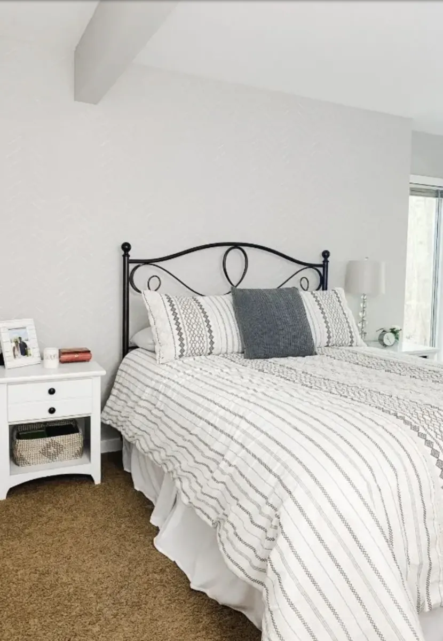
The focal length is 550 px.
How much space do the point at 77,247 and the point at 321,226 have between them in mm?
1736

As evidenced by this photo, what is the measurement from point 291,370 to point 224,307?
693 mm

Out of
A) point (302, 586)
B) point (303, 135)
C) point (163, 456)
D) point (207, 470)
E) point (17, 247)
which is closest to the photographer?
point (302, 586)

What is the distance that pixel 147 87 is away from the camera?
127 inches

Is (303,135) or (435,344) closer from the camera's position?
(303,135)

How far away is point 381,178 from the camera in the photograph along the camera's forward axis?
4125 mm

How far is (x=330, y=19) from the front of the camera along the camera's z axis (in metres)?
2.50

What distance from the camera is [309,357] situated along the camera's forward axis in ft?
9.85

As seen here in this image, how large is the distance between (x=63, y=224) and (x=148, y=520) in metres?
1.66

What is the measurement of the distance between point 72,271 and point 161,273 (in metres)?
0.54

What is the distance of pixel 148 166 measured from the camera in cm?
327

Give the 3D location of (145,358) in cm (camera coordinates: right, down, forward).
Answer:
(-41, 21, 298)

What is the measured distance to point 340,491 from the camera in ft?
4.64

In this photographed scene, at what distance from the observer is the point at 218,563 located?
6.25ft

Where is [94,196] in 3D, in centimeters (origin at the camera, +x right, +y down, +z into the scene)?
(-73, -71, 315)

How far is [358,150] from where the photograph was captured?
13.1 feet

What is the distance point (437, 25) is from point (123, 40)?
1.47 meters

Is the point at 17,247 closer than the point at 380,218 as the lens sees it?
Yes

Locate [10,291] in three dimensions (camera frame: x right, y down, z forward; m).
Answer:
(-1.15, -0.16, 3.00)

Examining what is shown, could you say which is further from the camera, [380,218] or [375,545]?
[380,218]

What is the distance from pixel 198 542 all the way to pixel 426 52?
2639 millimetres

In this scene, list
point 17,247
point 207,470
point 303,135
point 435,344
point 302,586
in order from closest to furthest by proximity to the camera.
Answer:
1. point 302,586
2. point 207,470
3. point 17,247
4. point 303,135
5. point 435,344

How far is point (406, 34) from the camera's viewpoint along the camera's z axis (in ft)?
8.67
